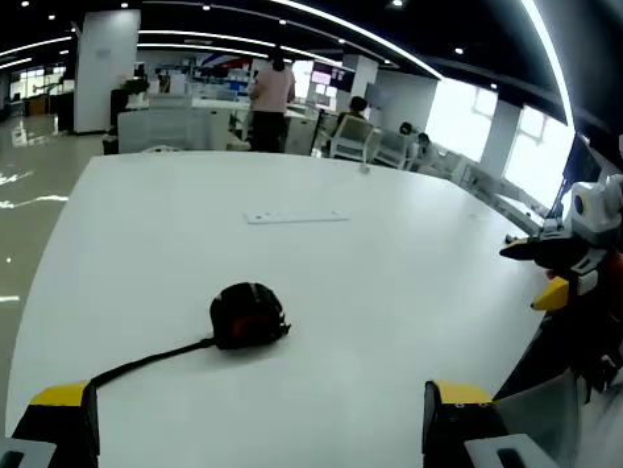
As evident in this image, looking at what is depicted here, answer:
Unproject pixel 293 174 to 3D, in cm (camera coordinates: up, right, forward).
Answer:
(21.7, -6.5, 101.0)

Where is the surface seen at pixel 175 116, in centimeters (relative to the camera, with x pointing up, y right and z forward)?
(51.0, -55.8, 101.4)

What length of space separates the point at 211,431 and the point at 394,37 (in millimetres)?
6380

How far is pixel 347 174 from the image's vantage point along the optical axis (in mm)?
1199

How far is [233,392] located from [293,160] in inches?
41.19

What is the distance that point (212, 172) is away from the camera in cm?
84.9

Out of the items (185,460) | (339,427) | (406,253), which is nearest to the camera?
(185,460)

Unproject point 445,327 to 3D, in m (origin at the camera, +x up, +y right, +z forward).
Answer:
(-0.171, 0.261, 0.469)

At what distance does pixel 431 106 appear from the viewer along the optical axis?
5833mm

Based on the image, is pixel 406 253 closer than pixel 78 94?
Yes

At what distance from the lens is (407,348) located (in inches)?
15.89

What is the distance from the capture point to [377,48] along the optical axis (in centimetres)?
545.1

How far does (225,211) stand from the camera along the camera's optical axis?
0.640m

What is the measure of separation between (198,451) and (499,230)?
155.4cm

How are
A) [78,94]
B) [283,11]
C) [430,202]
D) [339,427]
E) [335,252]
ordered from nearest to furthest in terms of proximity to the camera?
[339,427] < [335,252] < [430,202] < [78,94] < [283,11]

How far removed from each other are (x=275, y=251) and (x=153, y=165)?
0.577m

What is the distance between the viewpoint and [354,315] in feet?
1.449

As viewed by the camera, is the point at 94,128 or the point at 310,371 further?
the point at 94,128

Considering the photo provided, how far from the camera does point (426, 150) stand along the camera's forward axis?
4.233m

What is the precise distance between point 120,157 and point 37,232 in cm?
168.6

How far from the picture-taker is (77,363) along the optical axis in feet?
0.728

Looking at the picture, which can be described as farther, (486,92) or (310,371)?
(486,92)

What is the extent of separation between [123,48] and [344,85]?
4241 millimetres
